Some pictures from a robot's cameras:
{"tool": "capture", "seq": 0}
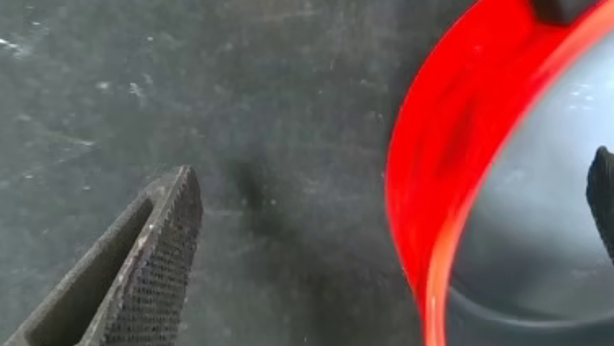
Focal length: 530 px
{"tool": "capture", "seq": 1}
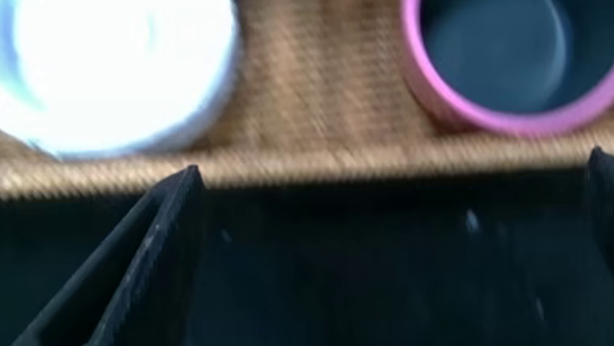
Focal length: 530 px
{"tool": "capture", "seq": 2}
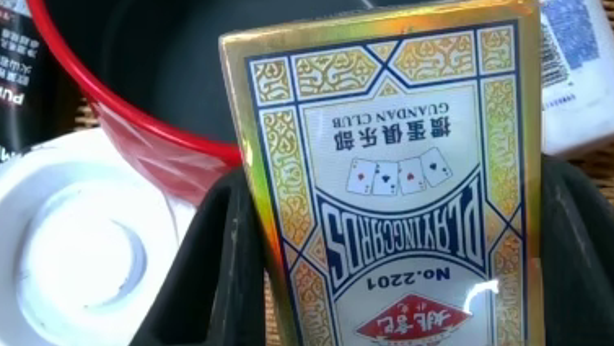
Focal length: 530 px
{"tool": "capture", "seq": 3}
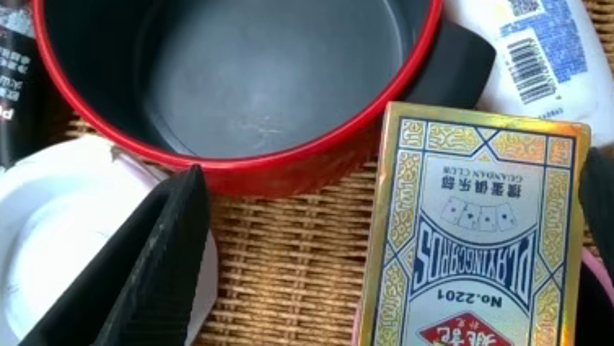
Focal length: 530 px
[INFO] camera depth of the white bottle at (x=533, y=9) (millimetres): 215
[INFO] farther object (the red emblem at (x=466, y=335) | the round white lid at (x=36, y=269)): round white lid
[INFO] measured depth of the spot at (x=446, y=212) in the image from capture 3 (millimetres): 152
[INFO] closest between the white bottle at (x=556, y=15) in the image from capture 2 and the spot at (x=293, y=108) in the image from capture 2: spot at (x=293, y=108) in the image from capture 2
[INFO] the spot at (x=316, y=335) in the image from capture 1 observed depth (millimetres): 243
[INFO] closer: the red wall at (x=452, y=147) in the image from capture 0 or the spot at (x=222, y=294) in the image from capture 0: red wall at (x=452, y=147) in the image from capture 0
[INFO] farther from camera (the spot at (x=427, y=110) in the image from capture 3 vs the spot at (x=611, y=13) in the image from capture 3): spot at (x=611, y=13) in the image from capture 3
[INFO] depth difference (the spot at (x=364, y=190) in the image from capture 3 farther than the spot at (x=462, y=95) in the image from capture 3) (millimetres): 61
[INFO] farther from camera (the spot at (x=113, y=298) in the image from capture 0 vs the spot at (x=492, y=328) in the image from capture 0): spot at (x=492, y=328) in the image from capture 0
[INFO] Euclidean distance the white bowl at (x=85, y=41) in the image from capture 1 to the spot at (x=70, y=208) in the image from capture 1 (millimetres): 76
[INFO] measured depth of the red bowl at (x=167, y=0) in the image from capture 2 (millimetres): 237
